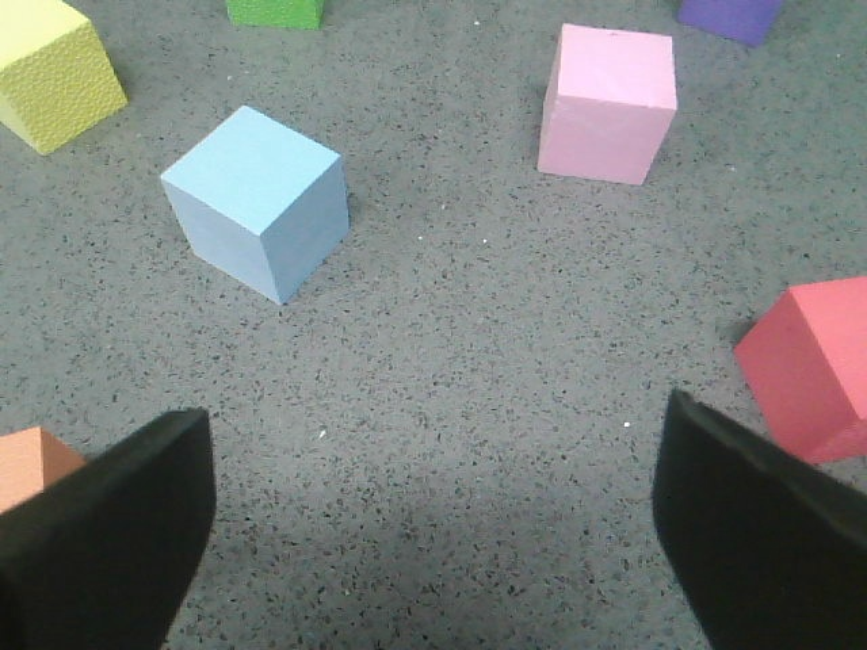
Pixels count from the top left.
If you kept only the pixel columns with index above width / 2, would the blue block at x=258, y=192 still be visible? no
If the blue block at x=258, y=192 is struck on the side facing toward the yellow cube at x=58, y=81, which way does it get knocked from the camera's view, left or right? right
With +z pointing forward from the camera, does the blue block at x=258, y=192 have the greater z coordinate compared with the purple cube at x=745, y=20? no
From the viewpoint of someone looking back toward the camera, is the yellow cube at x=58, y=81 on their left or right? right
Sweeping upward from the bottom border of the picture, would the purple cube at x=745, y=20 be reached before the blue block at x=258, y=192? no
